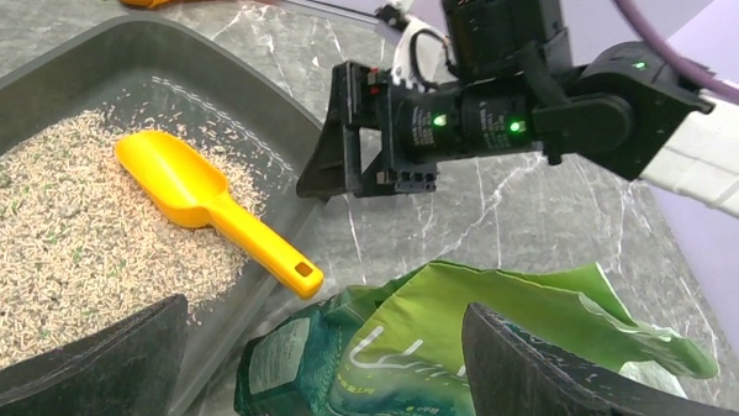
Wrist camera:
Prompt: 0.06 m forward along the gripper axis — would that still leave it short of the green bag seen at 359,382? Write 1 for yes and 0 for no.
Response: 0

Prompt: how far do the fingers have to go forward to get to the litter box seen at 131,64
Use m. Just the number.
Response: 0.363

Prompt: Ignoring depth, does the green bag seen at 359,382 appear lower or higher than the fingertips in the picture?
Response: lower

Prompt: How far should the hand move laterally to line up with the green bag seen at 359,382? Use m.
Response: right: 0.015

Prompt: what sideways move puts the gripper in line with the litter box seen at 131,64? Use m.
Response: left: 0.209

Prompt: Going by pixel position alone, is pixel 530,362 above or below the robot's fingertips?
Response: below

